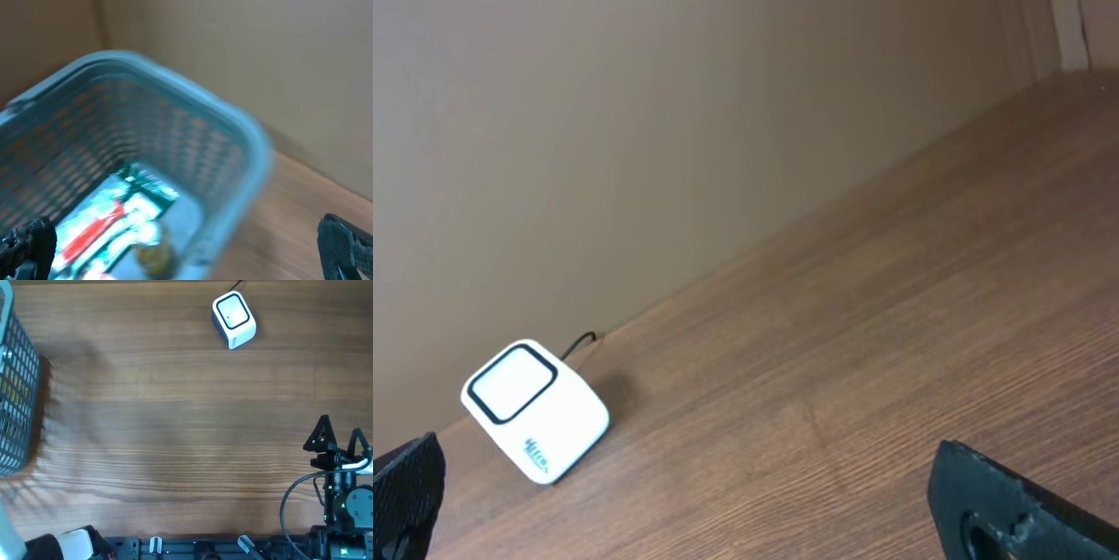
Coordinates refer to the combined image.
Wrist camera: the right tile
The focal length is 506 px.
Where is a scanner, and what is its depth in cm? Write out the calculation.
Pixel: (533, 411)
Opposite edges: (497, 444), (574, 372)
Size in the image = √((574 − 497)² + (444 − 372)²) = 105 px
True size ≈ 8.7 cm
Distance = focal length × true size / size in the image = 506 × 8.7 / 105 = 41.9 cm
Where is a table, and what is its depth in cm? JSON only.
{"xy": [894, 311], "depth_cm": 39.7}
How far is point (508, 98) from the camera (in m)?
0.533
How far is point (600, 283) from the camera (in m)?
0.628
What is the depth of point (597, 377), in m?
0.564
